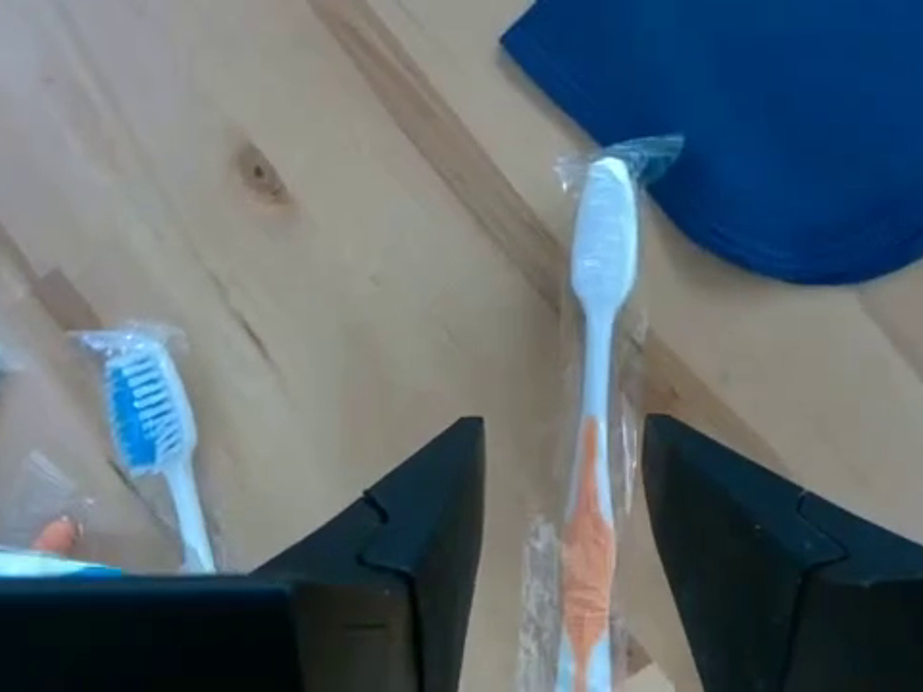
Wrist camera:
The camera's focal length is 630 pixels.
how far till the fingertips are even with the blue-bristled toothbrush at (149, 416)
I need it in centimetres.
3.7 cm

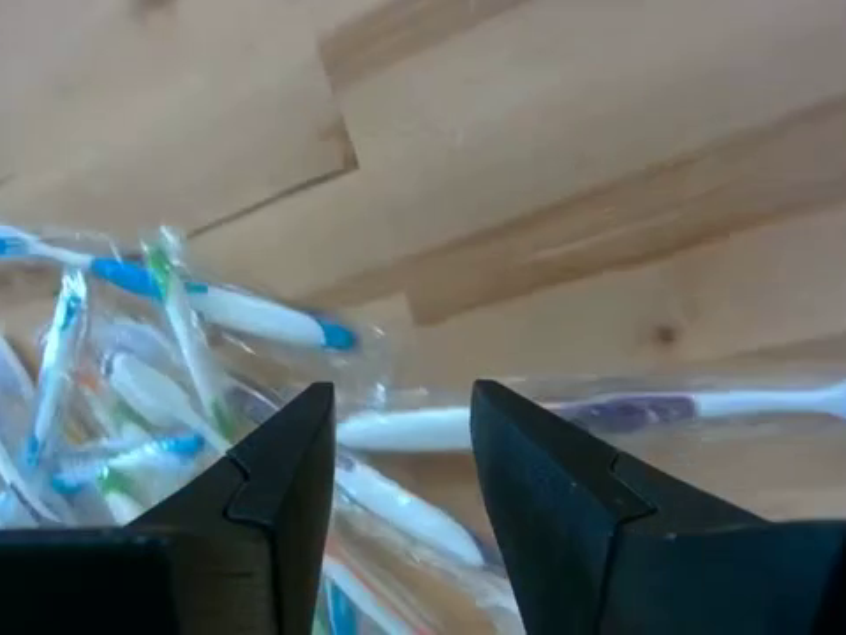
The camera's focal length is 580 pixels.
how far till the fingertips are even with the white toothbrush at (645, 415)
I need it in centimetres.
5.6 cm

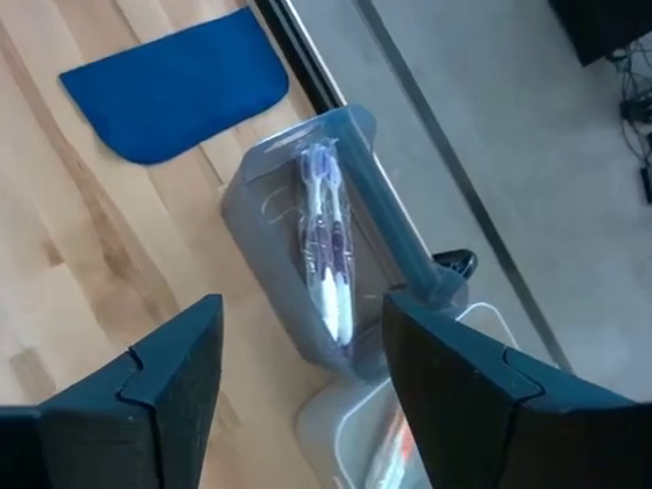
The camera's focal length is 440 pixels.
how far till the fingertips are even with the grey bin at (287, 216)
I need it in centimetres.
29.1 cm

